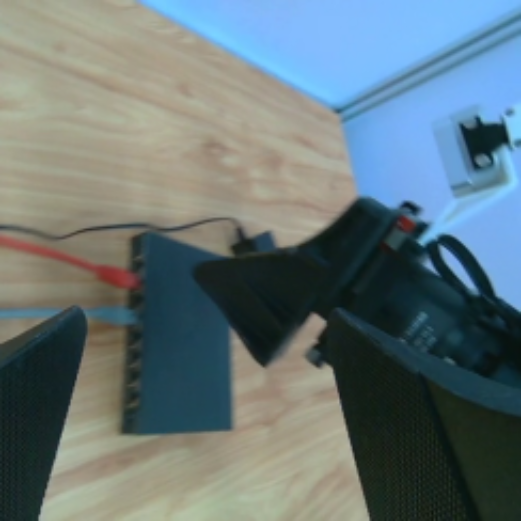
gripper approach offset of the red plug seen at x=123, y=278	0.124 m.
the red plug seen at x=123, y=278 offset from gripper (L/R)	Left 0.066 m.
